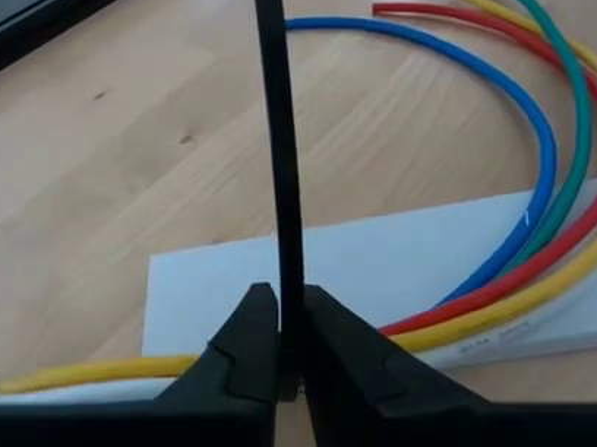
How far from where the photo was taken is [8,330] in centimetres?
15.7

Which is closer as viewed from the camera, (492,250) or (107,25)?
(492,250)

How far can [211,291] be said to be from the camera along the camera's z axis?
15.4 cm

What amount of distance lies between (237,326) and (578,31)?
0.728 feet

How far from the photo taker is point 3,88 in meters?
0.259

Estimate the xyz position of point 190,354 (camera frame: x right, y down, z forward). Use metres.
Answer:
(-0.032, 0.039, 0.139)

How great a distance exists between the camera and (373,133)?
0.651 ft

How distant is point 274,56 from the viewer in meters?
0.084

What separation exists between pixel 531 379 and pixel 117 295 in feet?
0.426

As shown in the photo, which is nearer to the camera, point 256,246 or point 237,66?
point 256,246

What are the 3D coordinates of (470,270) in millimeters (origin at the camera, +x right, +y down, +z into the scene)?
(51, 14, 148)

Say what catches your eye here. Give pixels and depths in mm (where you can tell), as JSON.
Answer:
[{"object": "ziptie", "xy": [274, 151]}, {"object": "flat white plastic strip", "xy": [366, 282], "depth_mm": 148}, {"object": "cables", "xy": [540, 211]}]

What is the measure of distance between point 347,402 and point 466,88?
0.174 meters

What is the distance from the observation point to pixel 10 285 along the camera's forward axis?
0.555 ft

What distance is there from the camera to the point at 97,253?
0.175 meters

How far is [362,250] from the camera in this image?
15.6 centimetres

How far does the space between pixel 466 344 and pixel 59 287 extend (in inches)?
5.42

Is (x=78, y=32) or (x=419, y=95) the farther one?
(x=78, y=32)
